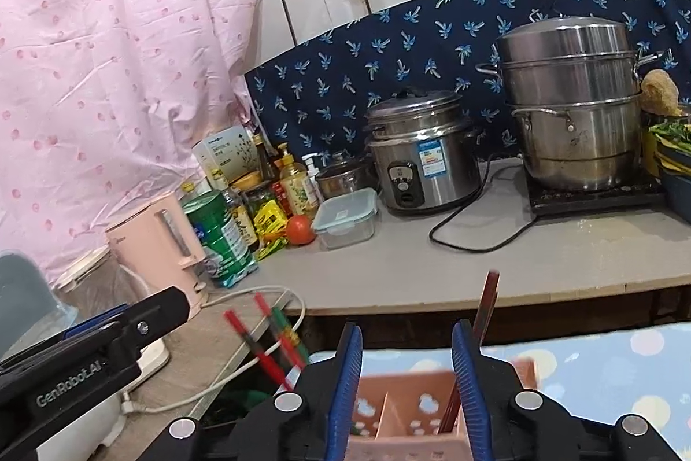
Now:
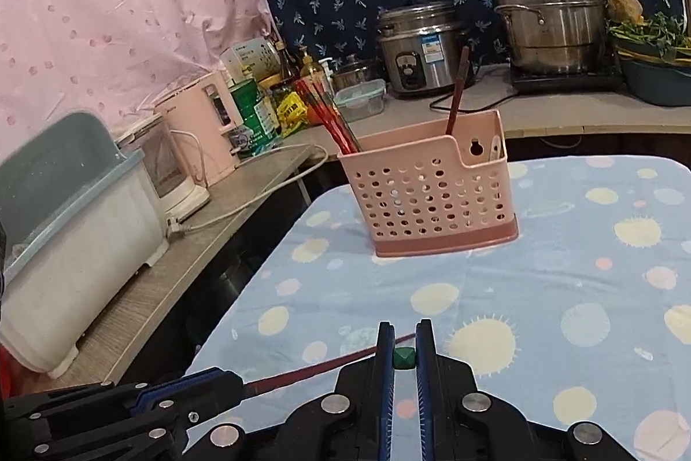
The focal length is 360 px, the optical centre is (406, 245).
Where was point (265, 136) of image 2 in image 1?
[236, 262]
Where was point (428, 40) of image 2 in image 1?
[427, 146]
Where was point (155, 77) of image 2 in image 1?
[110, 186]
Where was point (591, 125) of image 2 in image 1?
[635, 281]
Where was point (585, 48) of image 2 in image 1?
[620, 159]
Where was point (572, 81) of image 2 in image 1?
[604, 203]
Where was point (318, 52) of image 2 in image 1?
[302, 145]
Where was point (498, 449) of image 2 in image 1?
on the gripper
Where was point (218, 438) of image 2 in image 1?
on the gripper
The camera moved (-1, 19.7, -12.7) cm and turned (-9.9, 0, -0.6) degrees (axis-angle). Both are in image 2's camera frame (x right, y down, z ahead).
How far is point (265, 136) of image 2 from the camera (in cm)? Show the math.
In image 1: (236, 262)
Lens distortion: too large to triangulate
Depth ≈ 88.1 cm
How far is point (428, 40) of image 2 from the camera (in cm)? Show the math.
In image 1: (427, 146)
Lens distortion: too large to triangulate
Depth ≈ 81.1 cm
